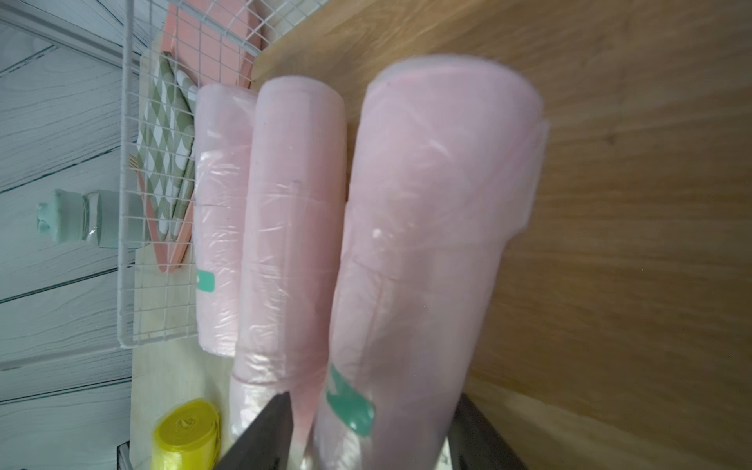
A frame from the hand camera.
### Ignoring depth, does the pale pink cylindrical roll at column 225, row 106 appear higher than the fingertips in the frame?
yes

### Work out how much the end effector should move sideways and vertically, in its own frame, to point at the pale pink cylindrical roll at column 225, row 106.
7 cm to the left and 9 cm up

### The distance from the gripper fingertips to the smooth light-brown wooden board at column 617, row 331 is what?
8 cm

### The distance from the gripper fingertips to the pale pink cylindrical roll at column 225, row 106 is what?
14 cm

